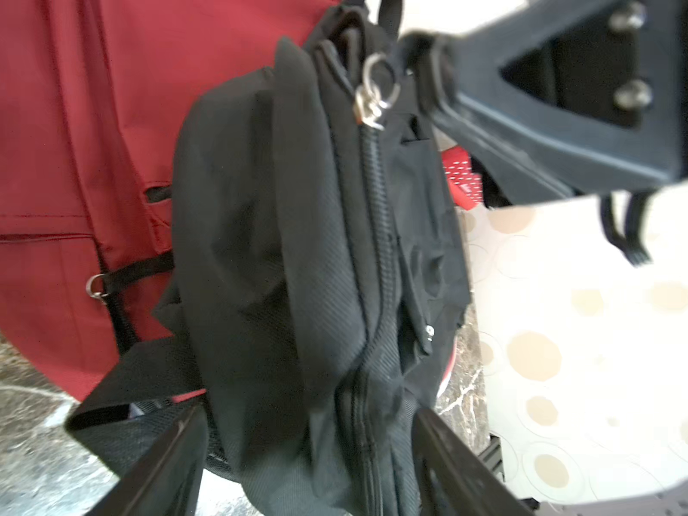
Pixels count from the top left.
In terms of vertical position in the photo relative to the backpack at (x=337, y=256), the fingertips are further down.
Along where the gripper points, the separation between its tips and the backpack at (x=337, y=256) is 19 millimeters.
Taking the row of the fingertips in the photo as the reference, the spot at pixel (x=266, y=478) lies below it.
